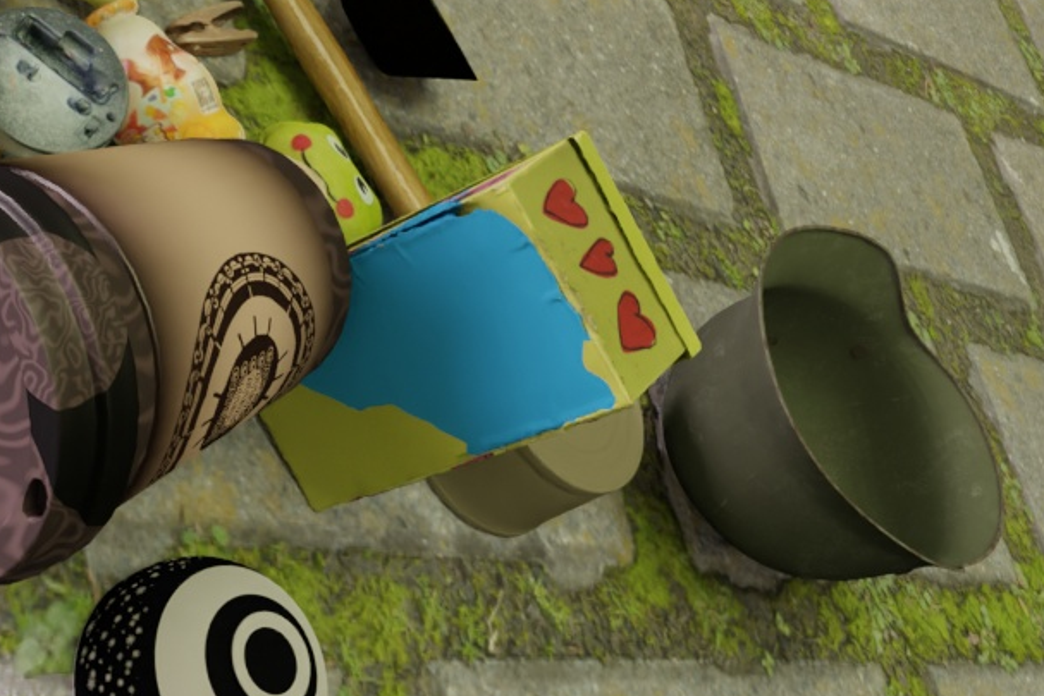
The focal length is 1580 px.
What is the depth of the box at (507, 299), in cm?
77.8
